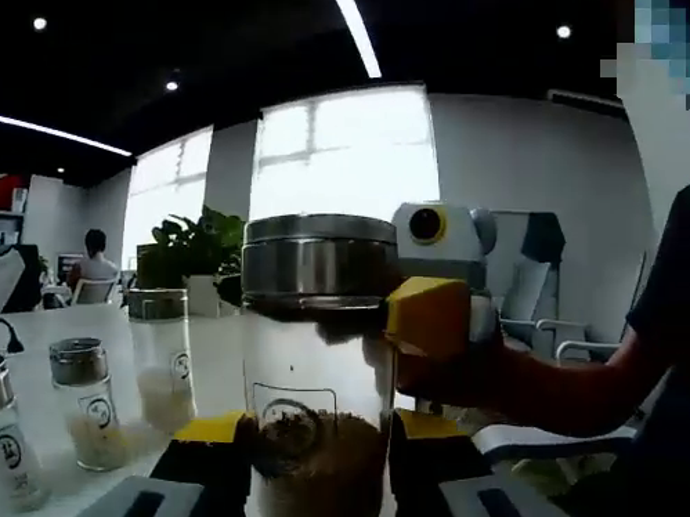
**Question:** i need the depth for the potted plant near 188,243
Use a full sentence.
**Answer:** From the lens, the potted plant near 188,243 is about 0.84 m away.

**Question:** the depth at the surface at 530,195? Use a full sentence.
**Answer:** From the viewpoint of this photo, the surface at 530,195 is 2.05 m away.

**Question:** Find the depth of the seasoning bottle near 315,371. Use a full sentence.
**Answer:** From the viewpoint of this photo, the seasoning bottle near 315,371 is 0.08 m away.

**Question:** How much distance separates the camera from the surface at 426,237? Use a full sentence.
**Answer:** The camera's distance to the surface at 426,237 comes out to 0.19 m.

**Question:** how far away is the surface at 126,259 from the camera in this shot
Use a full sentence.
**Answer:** Along the camera's viewing axis, the surface at 126,259 is 3.24 m out.

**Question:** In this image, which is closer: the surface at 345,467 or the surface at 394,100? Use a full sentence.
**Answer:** Weighing the surface at 345,467 against the surface at 394,100 for camera distance, the nearer is the surface at 345,467.

